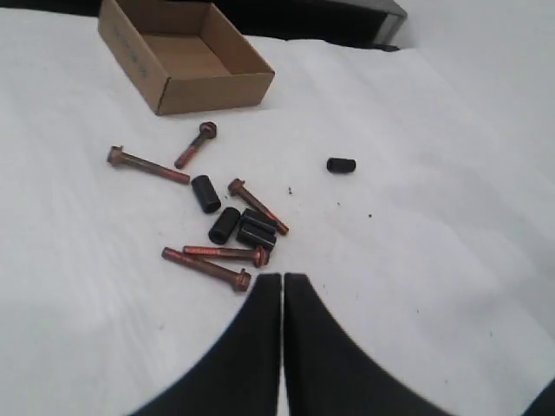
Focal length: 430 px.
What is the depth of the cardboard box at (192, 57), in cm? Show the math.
True span ≈ 16.8 cm
Edge pixels: (115, 57), (261, 57)
Span in the image = 261 - 115 = 146 px
Depth = focal length × true span / span in the image = 430 × 16.8 / 146 = 49.5 cm
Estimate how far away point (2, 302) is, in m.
0.268
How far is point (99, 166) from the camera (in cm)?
37.0
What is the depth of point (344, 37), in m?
0.894
